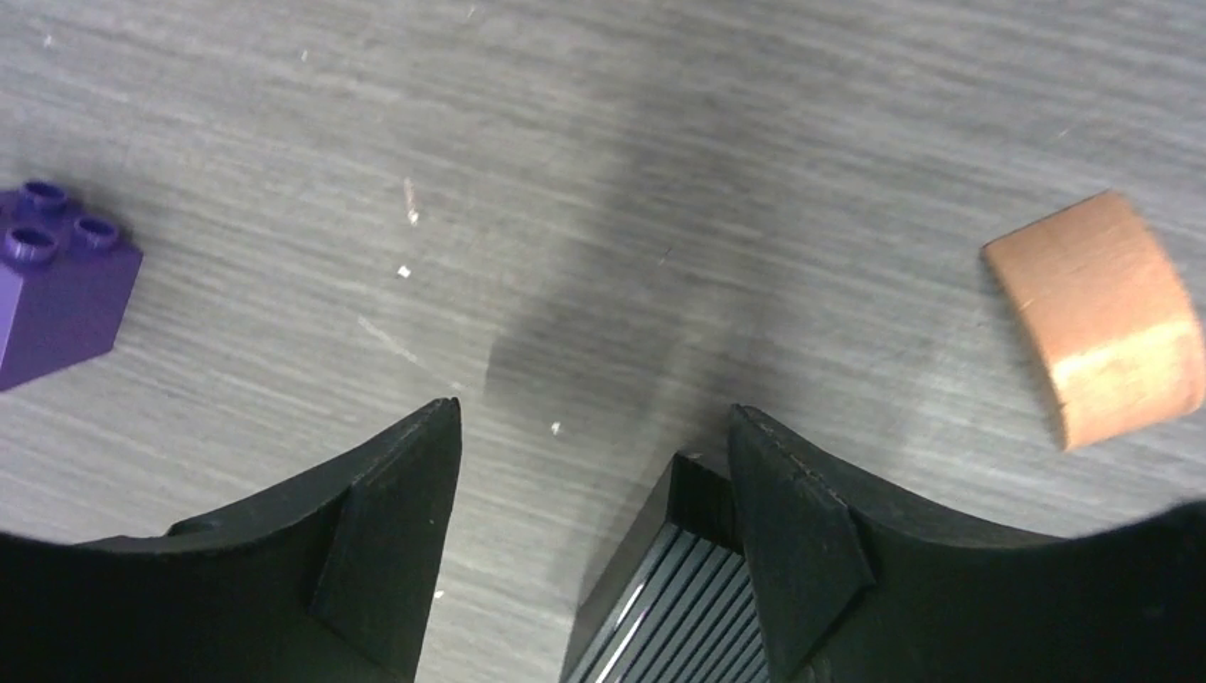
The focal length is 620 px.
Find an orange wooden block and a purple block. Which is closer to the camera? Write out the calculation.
Orange wooden block: at (1082, 266), depth ≈ 11.7 cm
Purple block: at (68, 256), depth ≈ 15.1 cm
Compare the depths: 11.7 < 15.1
Closer: orange wooden block
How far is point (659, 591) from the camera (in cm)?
15.1
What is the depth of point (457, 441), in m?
0.155
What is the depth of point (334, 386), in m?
0.171
